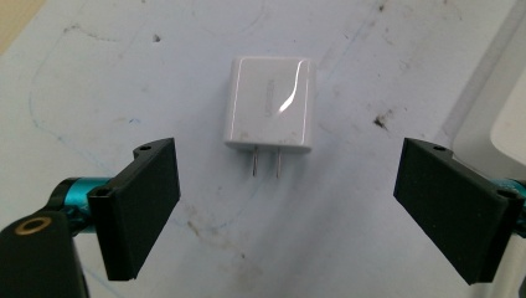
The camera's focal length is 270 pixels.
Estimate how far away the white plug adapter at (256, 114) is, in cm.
14.1
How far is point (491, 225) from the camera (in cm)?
6.6
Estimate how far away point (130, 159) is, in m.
0.172
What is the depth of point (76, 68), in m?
0.188
